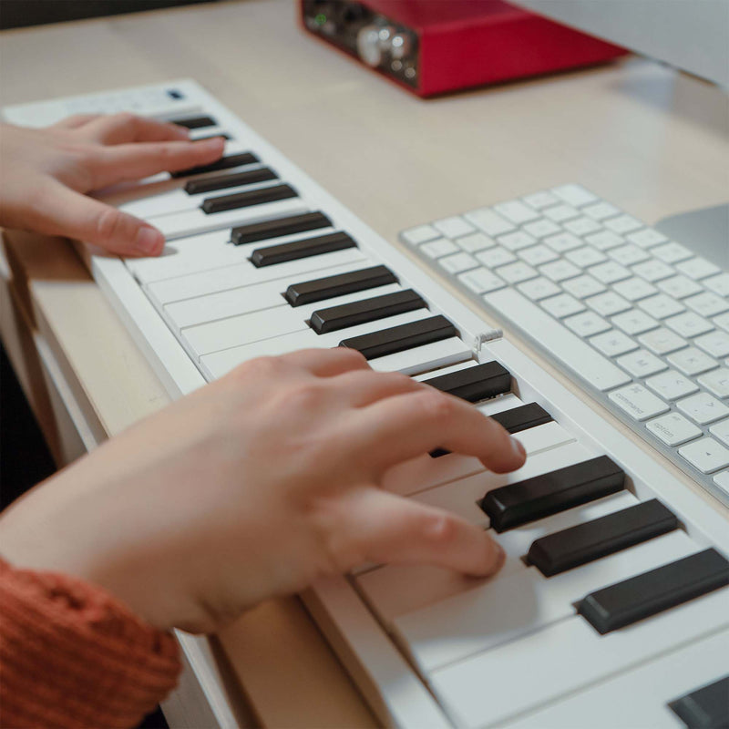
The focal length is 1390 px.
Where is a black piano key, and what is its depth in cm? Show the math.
Pixel: (552, 492)
Endpoints: (487, 512), (621, 470)
Size in pixels = √((621 − 487)² + (512 − 470)²) = 140 px
Actual size ≈ 5.6 cm
Depth = focal length × actual size ÷ size in pixels = 1390 × 5.6 ÷ 140 = 55.6 cm
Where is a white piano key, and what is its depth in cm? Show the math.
Pixel: (523, 602)
Endpoints: (408, 646), (693, 542)
Size in pixels = √((693 − 408)² + (646 − 542)²) = 303 px
Actual size ≈ 11.0 cm
Depth = focal length × actual size ÷ size in pixels = 1390 × 11.0 ÷ 303 = 50.5 cm
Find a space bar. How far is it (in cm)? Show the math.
Pixel: (556, 340)
Endpoints: (492, 292), (623, 384)
Size in pixels = √((623 − 492)² + (384 − 292)²) = 160 px
Actual size ≈ 7.6 cm
Depth = focal length × actual size ÷ size in pixels = 1390 × 7.6 ÷ 160 = 66.0 cm
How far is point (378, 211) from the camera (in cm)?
82.3
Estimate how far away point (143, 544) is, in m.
0.505
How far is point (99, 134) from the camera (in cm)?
84.4
